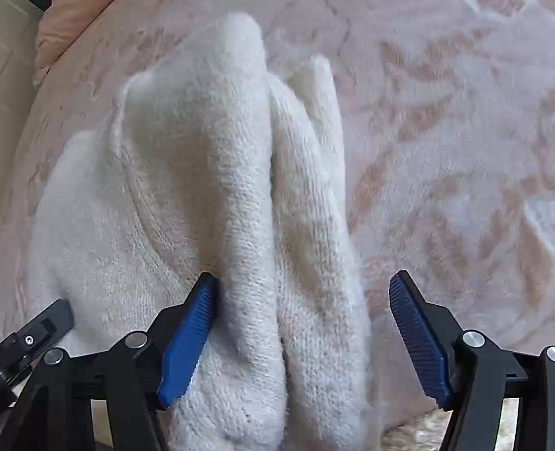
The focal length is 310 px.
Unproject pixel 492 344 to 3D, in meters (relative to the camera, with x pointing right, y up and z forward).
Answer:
(0.056, -0.034, 0.064)

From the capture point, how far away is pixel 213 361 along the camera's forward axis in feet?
0.35

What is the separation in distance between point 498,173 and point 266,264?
107 millimetres

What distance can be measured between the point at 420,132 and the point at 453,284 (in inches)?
2.93

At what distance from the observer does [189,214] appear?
13.4 centimetres

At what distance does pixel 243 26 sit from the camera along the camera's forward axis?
13.1 cm

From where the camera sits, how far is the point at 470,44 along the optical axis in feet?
0.43

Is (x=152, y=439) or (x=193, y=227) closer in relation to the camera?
(x=152, y=439)

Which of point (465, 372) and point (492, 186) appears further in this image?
point (492, 186)

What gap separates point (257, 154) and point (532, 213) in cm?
12.0

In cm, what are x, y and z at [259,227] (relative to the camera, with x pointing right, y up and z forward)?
(-0.7, -0.1, 11.5)

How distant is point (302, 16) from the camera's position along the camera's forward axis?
0.667 ft

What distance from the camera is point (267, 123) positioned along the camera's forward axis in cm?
12.5

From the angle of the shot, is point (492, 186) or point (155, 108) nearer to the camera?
point (492, 186)

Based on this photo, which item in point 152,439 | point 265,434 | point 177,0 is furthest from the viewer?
point 177,0

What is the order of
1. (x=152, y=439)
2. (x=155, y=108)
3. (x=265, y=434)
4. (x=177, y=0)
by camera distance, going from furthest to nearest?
(x=177, y=0)
(x=155, y=108)
(x=265, y=434)
(x=152, y=439)

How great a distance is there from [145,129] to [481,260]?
176 mm

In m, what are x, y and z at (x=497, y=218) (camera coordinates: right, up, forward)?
(0.092, 0.001, 0.107)

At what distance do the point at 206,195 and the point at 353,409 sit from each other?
0.338ft

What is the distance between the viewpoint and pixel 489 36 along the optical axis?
12.4cm

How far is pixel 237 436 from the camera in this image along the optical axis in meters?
0.10

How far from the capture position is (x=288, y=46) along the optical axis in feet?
0.65

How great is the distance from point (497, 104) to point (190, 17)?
1.129ft
